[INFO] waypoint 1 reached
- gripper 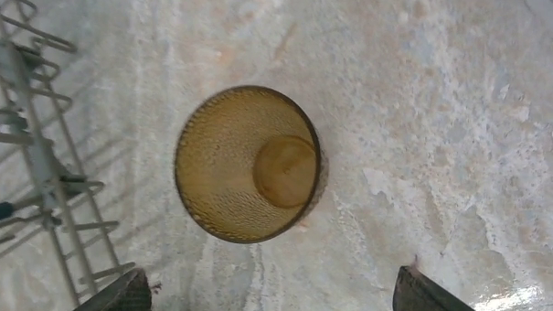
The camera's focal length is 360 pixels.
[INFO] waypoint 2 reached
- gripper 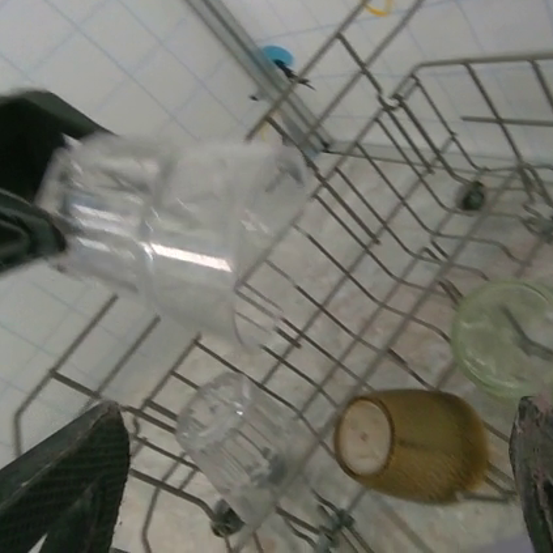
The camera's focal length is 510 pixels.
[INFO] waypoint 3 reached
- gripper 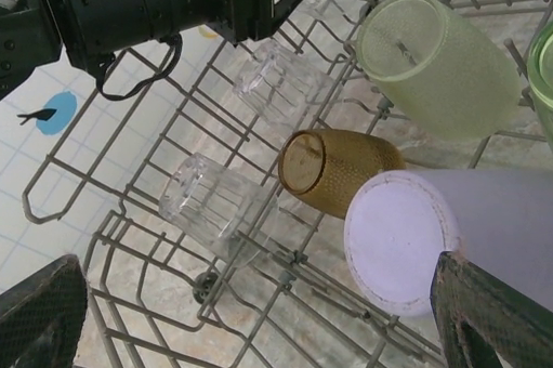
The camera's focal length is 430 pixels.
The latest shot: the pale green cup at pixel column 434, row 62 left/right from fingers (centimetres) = right by 10.2
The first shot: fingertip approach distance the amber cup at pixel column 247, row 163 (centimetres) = 14.2
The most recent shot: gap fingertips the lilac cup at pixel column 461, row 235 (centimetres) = 10.2
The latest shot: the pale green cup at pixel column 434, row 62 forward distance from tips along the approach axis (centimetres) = 16.2
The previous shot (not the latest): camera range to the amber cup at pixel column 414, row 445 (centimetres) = 29.8
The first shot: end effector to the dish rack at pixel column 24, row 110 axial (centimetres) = 13.1
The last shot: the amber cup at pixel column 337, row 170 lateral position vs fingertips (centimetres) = right by 5.7
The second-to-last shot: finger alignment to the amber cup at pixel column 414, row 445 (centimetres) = right by 5.8, down by 16.5
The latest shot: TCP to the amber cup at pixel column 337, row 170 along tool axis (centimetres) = 18.1
